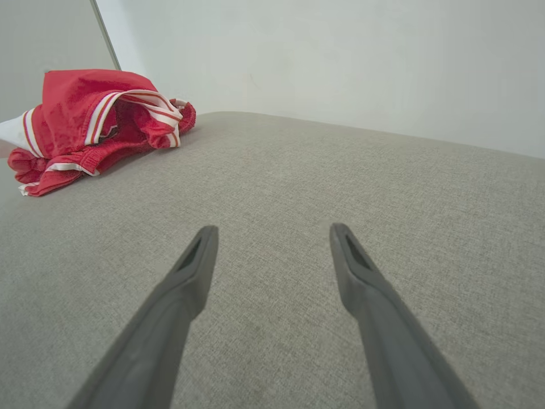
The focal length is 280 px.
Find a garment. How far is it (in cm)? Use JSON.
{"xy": [91, 125], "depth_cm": 31.9}
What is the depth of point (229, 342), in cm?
14.9
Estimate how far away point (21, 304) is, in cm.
20.4
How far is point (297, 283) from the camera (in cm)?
16.9
